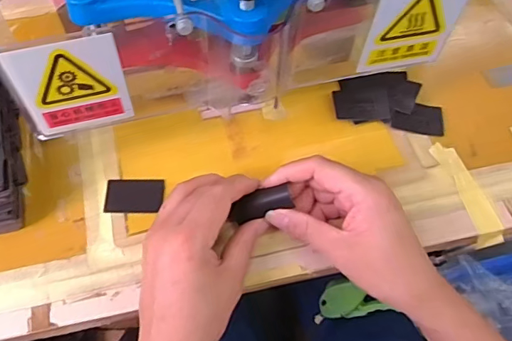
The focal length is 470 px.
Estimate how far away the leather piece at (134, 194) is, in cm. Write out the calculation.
Opposite edges: (105, 196), (164, 197)
Real size ≈ 5.6 cm
Size in the image = √((164 − 105)² + (197 − 196)²) = 59 px
Distance = focal length × real size / size in the image = 470 × 5.6 / 59 = 44.6 cm
